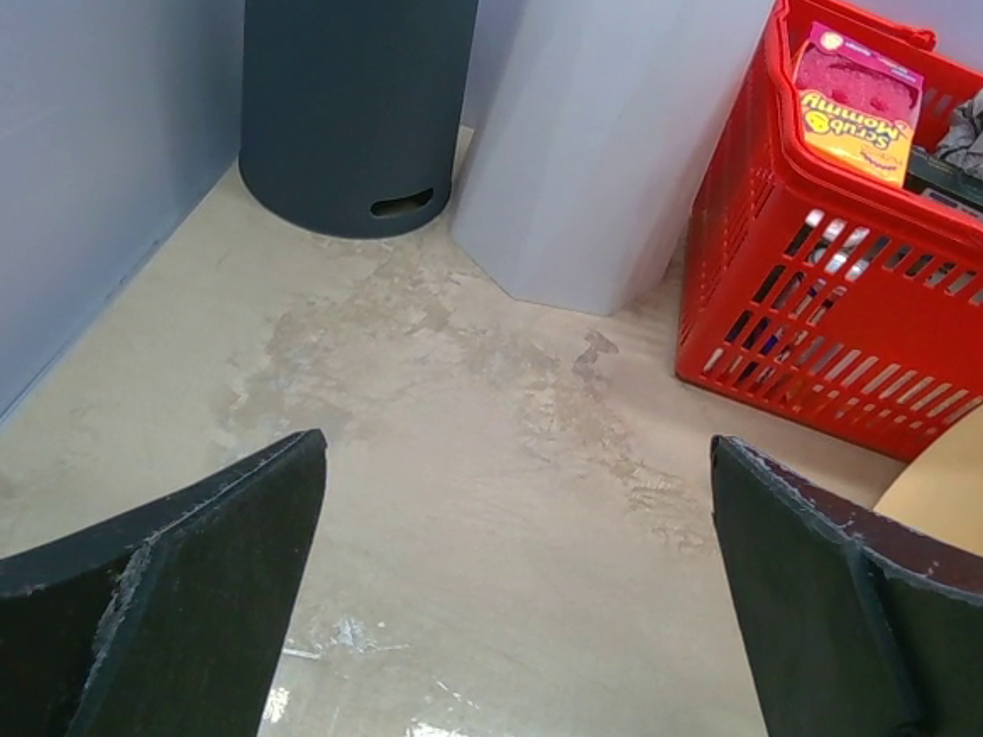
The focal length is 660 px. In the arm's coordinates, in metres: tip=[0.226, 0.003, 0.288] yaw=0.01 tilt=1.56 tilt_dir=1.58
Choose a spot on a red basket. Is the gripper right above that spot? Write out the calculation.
Red basket: at (855, 310)
Spot straight below the gripper: (391, 719)
Error right in the picture ≈ 0.265 m
Error up in the picture ≈ 0.235 m
Picture right, in the arm's axes = (cos(yaw), sin(yaw)) = (cos(0.01), sin(0.01)) = (1.000, 0.010)
Picture up, in the arm's axes = (-sin(yaw), cos(yaw)) = (-0.010, 1.000)
Move = error right × picture right + error up × picture up = 0.265 × (1.000, 0.010) + 0.235 × (-0.010, 1.000) = (0.263, 0.238) m
New position = tip + move = (0.226, 0.003) + (0.263, 0.238) = (0.489, 0.241) m
Distance to move = √(0.263² + 0.238²) = 0.355 m
Lined up (within 0.02 m)? 0.355 ≥ 0.02, so no
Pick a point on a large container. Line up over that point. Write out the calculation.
Large container: at (640, 27)
Spot straight below the gripper: (391, 719)
Error right in the picture ≈ 0.077 m
Error up in the picture ≈ 0.343 m
Picture right, in the arm's axes = (cos(yaw), sin(yaw)) = (cos(0.01), sin(0.01)) = (1.000, 0.010)
Picture up, in the arm's axes = (-sin(yaw), cos(yaw)) = (-0.010, 1.000)
Move = error right × picture right + error up × picture up = 0.077 × (1.000, 0.010) + 0.343 × (-0.010, 1.000) = (0.074, 0.344) m
New position = tip + move = (0.226, 0.003) + (0.074, 0.344) = (0.300, 0.347) m
Distance to move = √(0.074² + 0.344²) = 0.352 m
Already lined up (within 0.02 m)? 0.352 ≥ 0.02, so no
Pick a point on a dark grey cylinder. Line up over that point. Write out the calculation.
Dark grey cylinder: at (359, 16)
Spot straight below the gripper: (391, 719)
Error right in the picture ≈ -0.097 m
Error up in the picture ≈ 0.367 m
Picture right, in the arm's axes = (cos(yaw), sin(yaw)) = (cos(0.01), sin(0.01)) = (1.000, 0.010)
Picture up, in the arm's axes = (-sin(yaw), cos(yaw)) = (-0.010, 1.000)
Move = error right × picture right + error up × picture up = -0.097 × (1.000, 0.010) + 0.367 × (-0.010, 1.000) = (-0.101, 0.366) m
New position = tip + move = (0.226, 0.003) + (-0.101, 0.366) = (0.125, 0.369) m
Distance to move = √((-0.101)² + 0.366²) = 0.380 m
Already lined up (within 0.02 m)? 0.380 ≥ 0.02, so no
